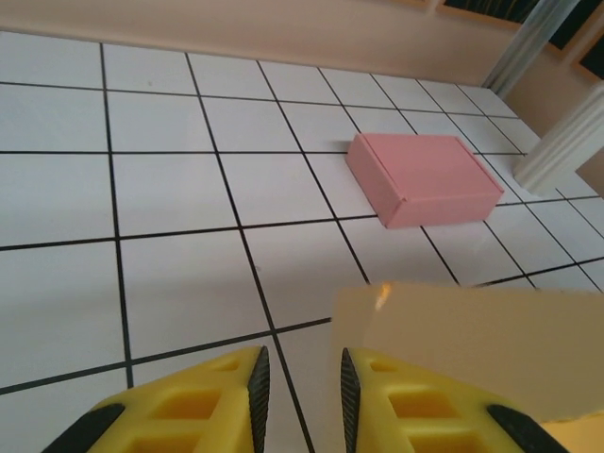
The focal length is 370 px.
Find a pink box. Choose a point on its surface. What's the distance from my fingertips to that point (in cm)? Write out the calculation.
Where the fingertips would meet: at (305, 364), depth ≈ 9.4 cm
Pink box: at (418, 179), depth ≈ 38.8 cm
Forward = object depth − fingertip depth = 38.8 − 9.4 = 29.4 cm
Right of the fingertips ≈ 12.2 cm
Down from the fingertips ≈ -8.5 cm
Straight-line distance = √(forward² + right² + down²) = √(29.4² + 12.2² + (-8.5)²) = 32.9 cm
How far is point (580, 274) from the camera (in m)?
0.44
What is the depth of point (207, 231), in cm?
31.9
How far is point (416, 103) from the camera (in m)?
0.60
